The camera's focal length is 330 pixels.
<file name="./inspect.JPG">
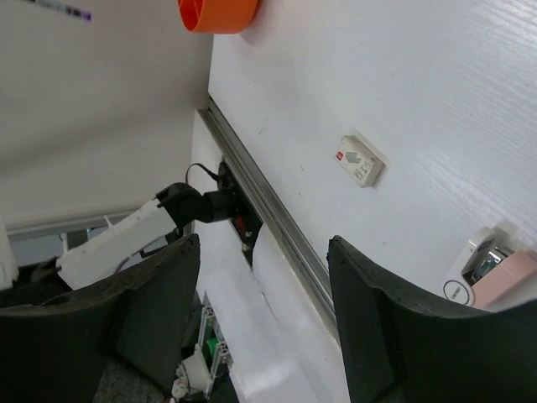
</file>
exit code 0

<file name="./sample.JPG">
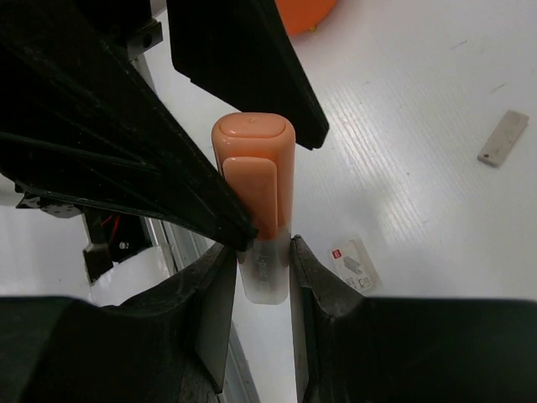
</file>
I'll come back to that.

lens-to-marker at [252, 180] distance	96 mm.
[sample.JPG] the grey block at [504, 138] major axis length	58 mm.
